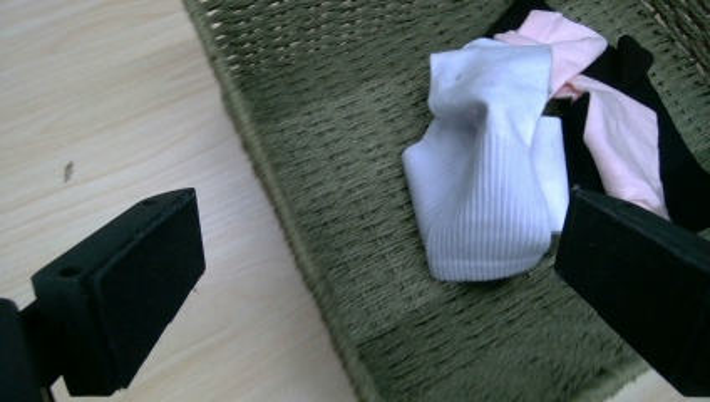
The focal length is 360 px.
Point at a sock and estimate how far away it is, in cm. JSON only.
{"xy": [479, 203], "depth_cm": 20.9}
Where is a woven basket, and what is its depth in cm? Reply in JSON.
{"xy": [322, 62], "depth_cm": 29.4}
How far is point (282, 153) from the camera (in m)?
0.269
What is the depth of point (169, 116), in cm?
28.0
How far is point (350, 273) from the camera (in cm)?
24.9
